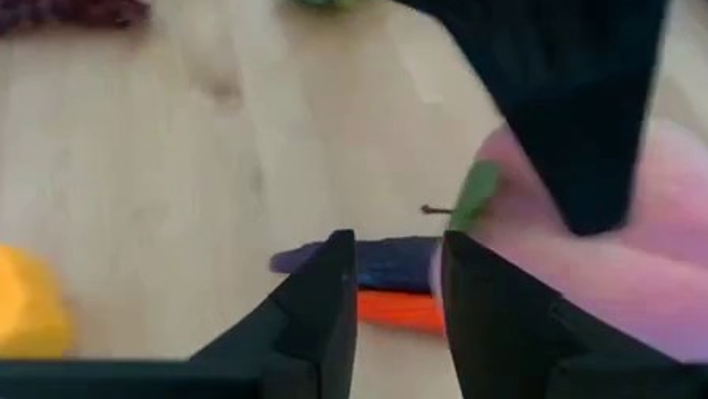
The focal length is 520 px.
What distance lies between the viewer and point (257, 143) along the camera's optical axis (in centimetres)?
39.8

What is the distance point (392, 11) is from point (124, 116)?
26.6cm

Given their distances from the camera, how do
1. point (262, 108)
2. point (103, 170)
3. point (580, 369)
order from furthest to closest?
point (262, 108) > point (103, 170) > point (580, 369)

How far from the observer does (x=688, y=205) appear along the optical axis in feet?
0.378

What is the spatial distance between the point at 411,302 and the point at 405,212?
77 millimetres

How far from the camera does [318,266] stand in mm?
88

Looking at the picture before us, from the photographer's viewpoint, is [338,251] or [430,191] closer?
[338,251]

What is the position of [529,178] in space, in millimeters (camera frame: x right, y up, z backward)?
(42, 5, -124)

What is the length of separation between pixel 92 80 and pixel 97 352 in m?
0.227

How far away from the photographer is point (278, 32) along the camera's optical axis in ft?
1.503

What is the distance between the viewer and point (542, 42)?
9.4cm

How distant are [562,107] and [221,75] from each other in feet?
1.226

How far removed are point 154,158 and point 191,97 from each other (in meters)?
0.064

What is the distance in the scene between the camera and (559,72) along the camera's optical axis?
0.096 metres

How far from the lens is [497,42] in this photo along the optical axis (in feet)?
0.314

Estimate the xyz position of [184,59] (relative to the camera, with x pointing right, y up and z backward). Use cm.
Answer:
(-14.8, 12.2, -43.2)

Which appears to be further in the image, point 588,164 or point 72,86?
point 72,86

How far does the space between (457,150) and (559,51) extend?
0.320m

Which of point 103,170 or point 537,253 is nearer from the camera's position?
point 537,253

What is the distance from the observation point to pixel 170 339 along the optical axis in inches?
12.57

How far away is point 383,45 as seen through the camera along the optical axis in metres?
0.462

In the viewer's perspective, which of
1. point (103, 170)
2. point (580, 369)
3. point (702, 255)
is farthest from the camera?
point (103, 170)

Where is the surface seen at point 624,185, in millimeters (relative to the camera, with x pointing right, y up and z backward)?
(57, 3, -109)
